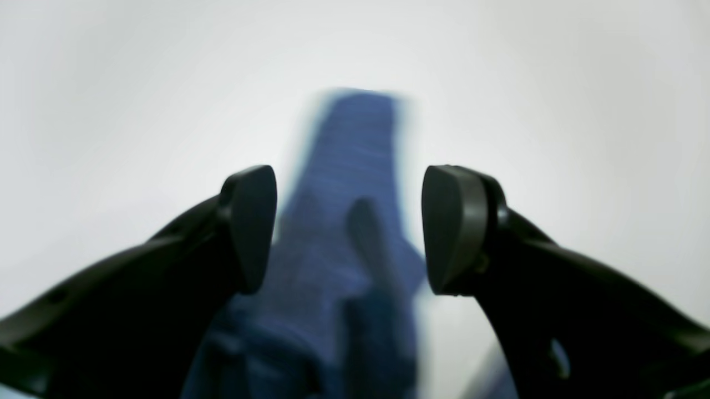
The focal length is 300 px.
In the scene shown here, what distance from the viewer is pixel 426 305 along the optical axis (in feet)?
0.646

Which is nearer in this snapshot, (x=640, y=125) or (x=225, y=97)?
(x=225, y=97)

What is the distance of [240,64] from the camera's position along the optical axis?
7.49 inches

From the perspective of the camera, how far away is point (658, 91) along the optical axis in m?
0.311

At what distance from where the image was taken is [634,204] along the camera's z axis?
27.3 cm

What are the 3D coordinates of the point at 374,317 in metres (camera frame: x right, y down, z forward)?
(0.008, 0.070, 0.184)

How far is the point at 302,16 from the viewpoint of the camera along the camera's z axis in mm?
209

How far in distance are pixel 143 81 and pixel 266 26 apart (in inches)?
3.28

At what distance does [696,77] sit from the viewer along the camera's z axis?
33.6 cm

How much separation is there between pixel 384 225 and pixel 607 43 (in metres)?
0.312

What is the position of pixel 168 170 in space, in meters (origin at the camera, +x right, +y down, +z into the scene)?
(-0.107, -0.018, 0.167)

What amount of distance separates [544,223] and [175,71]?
0.915 ft

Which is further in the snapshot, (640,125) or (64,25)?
(640,125)

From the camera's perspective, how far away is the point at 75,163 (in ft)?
0.507

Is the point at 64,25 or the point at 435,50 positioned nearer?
the point at 64,25

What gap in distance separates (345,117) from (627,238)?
0.266 m

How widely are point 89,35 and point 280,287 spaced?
0.181 metres

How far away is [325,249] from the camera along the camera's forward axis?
0.603 ft

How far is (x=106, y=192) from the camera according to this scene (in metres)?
0.156

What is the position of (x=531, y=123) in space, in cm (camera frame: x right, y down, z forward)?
(14.2, -6.6, 25.0)

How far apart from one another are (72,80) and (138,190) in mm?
72
